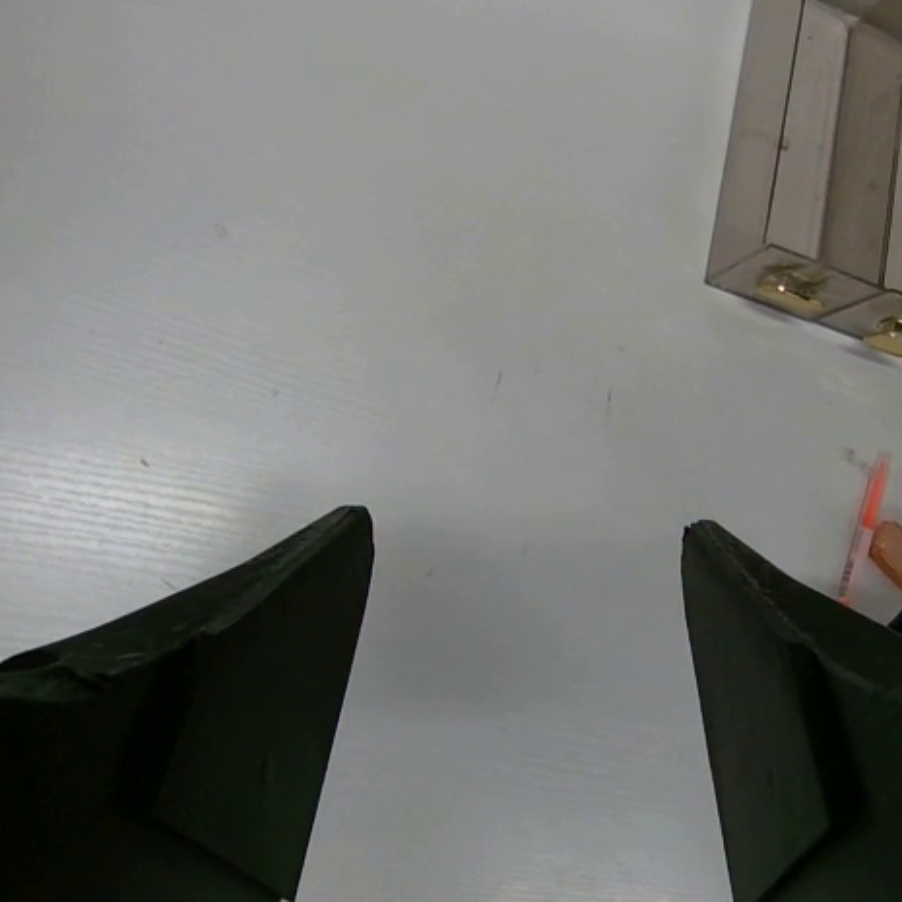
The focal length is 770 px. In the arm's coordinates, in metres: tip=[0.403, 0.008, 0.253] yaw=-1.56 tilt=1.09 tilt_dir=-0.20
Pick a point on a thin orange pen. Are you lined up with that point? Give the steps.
Thin orange pen: pixel (869, 513)
Going straight down, the gripper lands at: (362, 553)
Error right in the image: about 0.311 m
Error up in the image: about 0.030 m
Image right, in the arm's axes = (cos(yaw), sin(yaw)) = (cos(-1.56), sin(-1.56)) = (0.011, -1.000)
Image up, in the arm's axes = (-sin(yaw), cos(yaw)) = (1.000, 0.011)
Move = error right * image right + error up * image up = 0.311 * (0.011, -1.000) + 0.030 * (1.000, 0.011) = (0.033, -0.311) m
Target = tip + move = (0.403, 0.008) + (0.033, -0.311) = (0.436, -0.303) m
Distance to move = sqrt(0.033^2 + (-0.311)^2) = 0.313 m
Lined up (within 0.02 m)? 0.313 >= 0.02, so no
